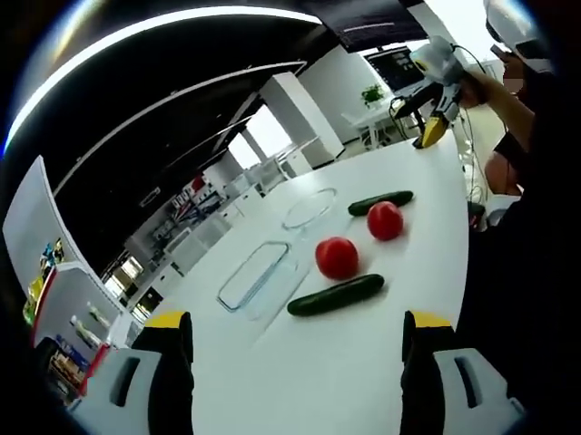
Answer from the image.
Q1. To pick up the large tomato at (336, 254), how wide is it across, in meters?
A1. 0.068

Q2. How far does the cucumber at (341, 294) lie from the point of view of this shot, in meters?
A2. 0.255

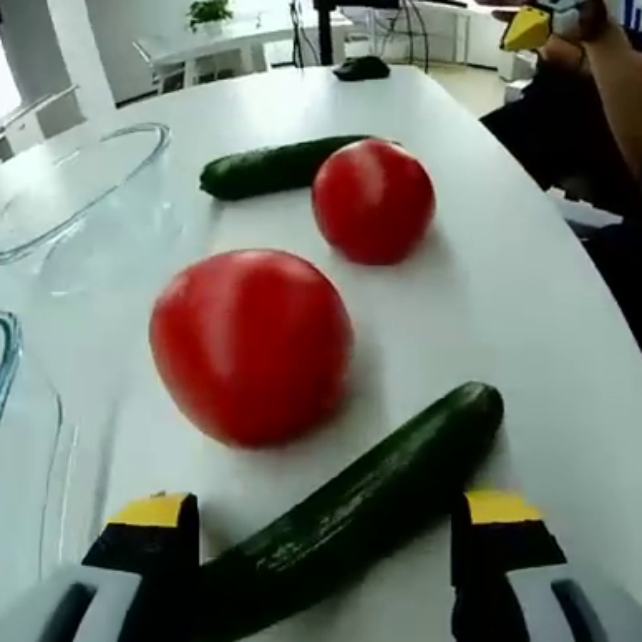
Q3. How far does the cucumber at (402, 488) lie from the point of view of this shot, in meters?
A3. 0.098

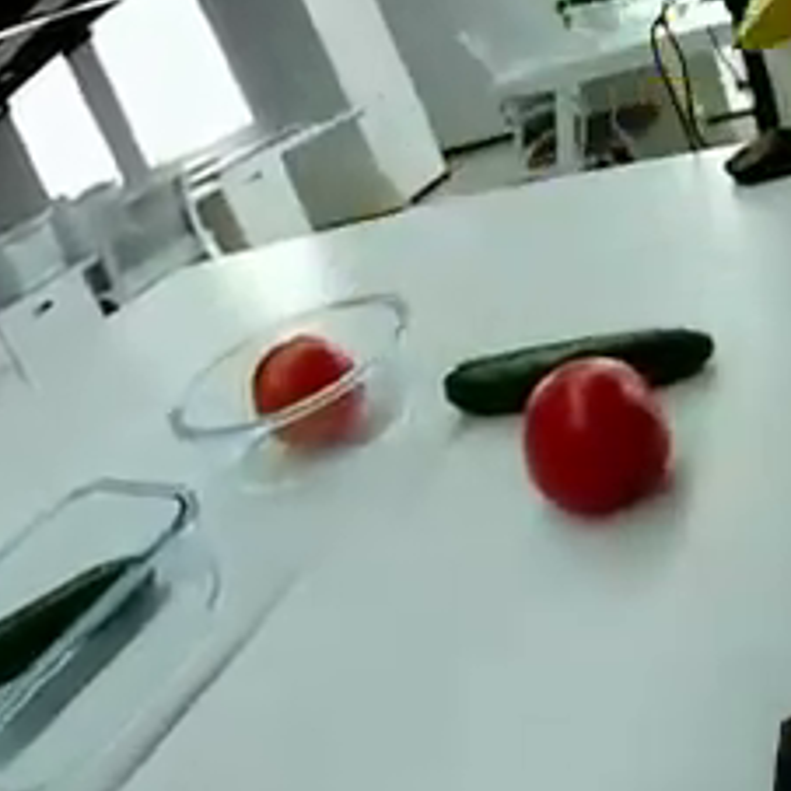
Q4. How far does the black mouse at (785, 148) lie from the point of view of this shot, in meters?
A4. 0.561

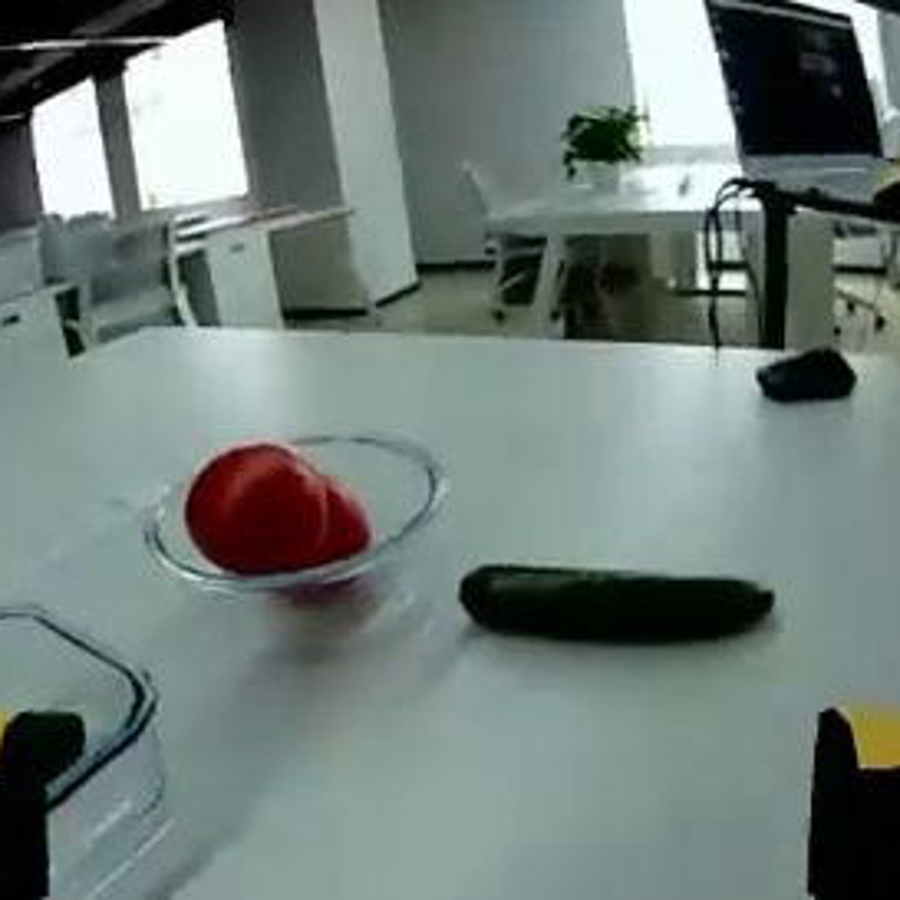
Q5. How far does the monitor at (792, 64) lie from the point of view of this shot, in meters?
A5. 0.741

